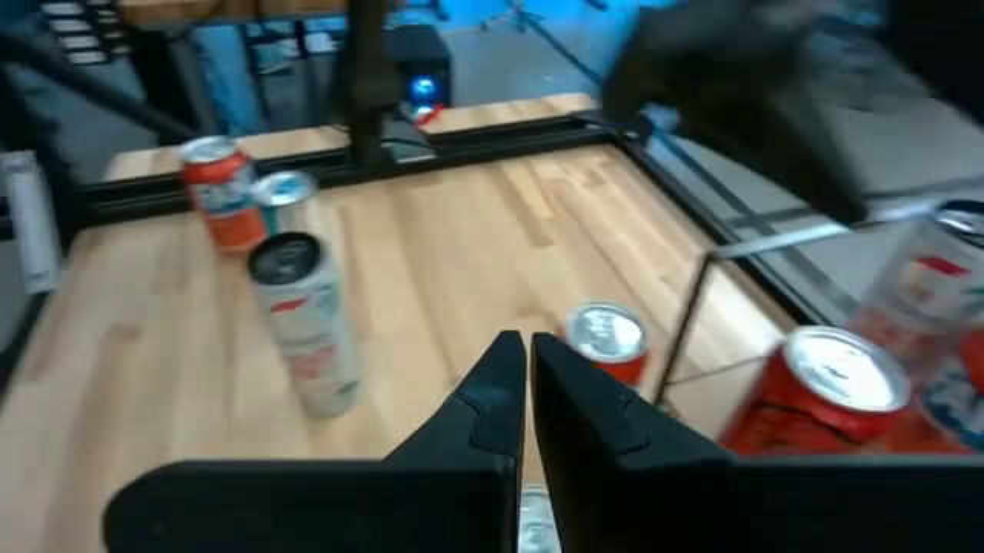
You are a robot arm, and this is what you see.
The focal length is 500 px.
The cola can at [292, 266] is roughly 5.1 centimeters across.
The distance of the cola can at [292, 266] from the red can at [827, 397] is about 31.9 centimeters.
The red can at [827, 397] has a depth from the camera of 24.3 centimeters.
From the viewpoint of this photo, the cola can at [292, 266] is 33.5 centimeters away.
